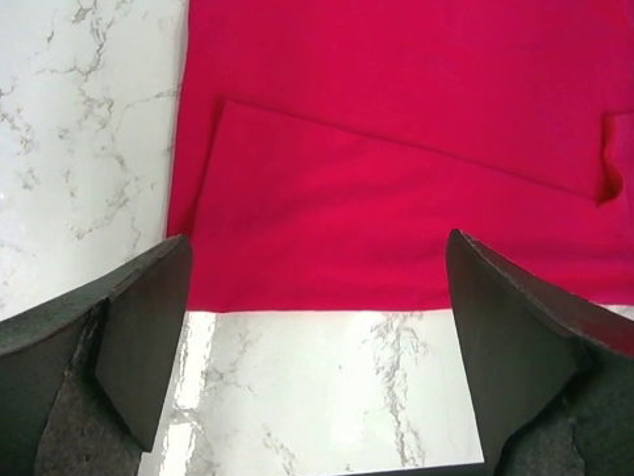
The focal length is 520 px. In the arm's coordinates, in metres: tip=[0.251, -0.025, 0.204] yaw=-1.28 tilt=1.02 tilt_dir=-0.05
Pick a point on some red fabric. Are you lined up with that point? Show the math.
Red fabric: at (426, 84)
Where the gripper would land if lowered straight down: (170, 222)
Error right in the picture ≈ 0.202 m
Error up in the picture ≈ 0.108 m
Picture right, in the arm's axes = (cos(yaw), sin(yaw)) = (cos(-1.28), sin(-1.28)) = (0.287, -0.958)
Picture up, in the arm's axes = (-sin(yaw), cos(yaw)) = (0.958, 0.287)
Move = error right · picture right + error up · picture up = 0.202 · (0.287, -0.958) + 0.108 · (0.958, 0.287) = (0.161, -0.163) m
Target = tip + move = (0.251, -0.025) + (0.161, -0.163) = (0.412, -0.188) m
Length of the move = √(0.161² + (-0.163)²) = 0.229 m
Lined up (within 0.02 m)? 0.229 ≥ 0.02, so no
